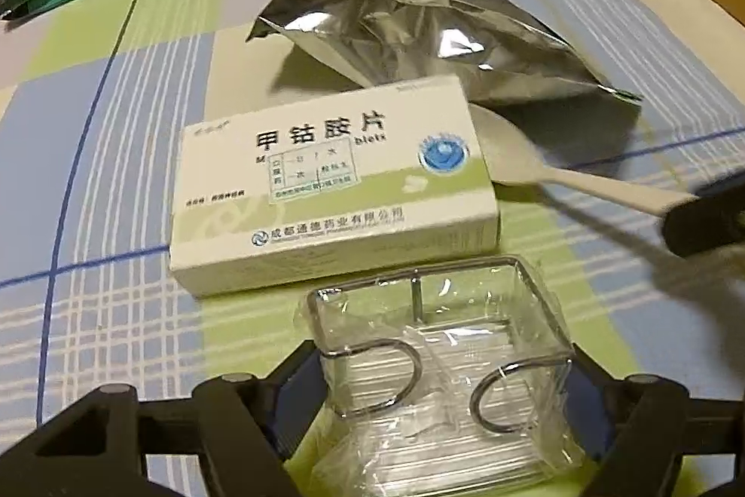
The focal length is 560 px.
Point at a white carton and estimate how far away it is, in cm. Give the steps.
Location: (369, 178)
Edge pixels: (173, 208), (483, 161)
Apparent size = sqrt((483 - 173)**2 + (208 - 161)**2) = 314 px
Physical size ~ 11.8 cm
Distance = focal length * physical size / apparent size = 560 * 11.8 / 314 = 21.0 cm
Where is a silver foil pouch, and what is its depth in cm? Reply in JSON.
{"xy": [373, 31], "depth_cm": 24.9}
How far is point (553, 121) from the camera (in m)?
0.274
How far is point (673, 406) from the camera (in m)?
0.086
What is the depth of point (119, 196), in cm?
23.3
